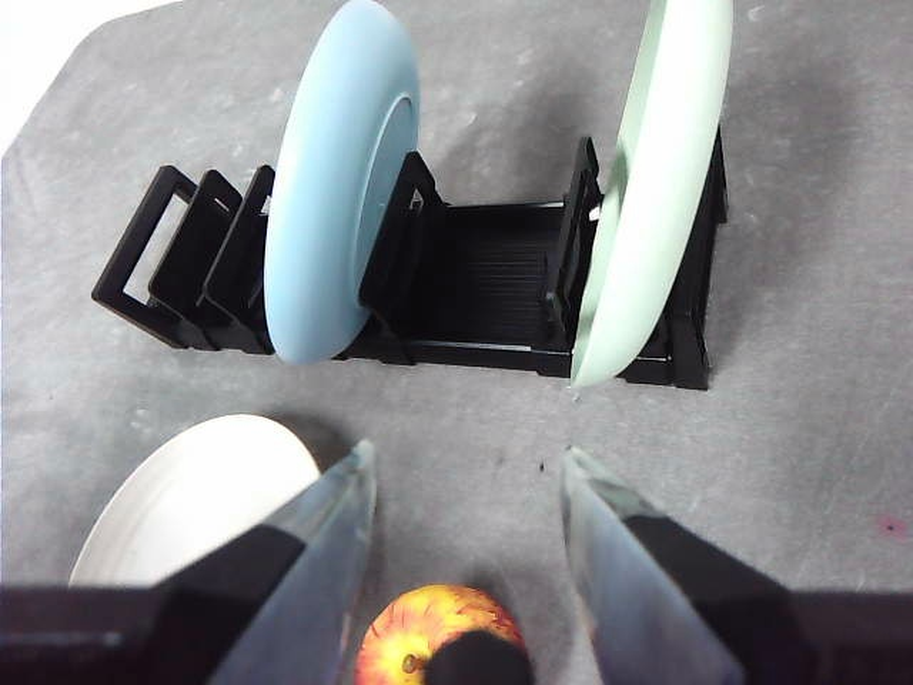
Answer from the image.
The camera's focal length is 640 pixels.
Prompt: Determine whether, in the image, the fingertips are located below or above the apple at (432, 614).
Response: above

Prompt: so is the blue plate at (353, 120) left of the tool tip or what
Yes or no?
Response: yes

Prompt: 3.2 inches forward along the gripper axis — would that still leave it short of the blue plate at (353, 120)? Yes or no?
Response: yes

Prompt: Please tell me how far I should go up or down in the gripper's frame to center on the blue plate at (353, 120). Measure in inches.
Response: 2.4 up

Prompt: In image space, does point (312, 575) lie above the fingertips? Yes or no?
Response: no

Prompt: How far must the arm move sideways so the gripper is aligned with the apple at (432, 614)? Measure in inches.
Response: 0.6 to the left

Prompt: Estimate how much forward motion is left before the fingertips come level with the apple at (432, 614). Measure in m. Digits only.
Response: 0.095

